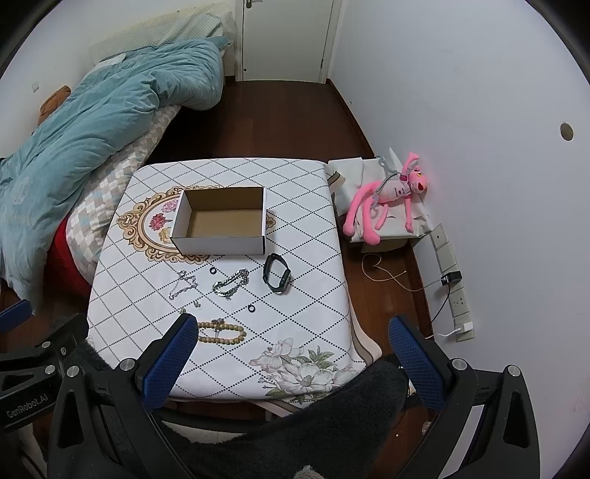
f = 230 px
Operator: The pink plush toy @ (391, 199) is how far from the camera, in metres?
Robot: ~0.86 m
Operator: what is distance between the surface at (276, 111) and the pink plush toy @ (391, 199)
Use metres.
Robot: ~1.22 m
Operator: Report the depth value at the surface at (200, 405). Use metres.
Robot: ~0.61 m
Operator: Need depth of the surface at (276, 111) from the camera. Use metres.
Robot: ~1.53 m
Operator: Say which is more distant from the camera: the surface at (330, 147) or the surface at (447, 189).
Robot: The surface at (330, 147)
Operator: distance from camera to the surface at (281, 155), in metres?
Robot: ~1.27 m
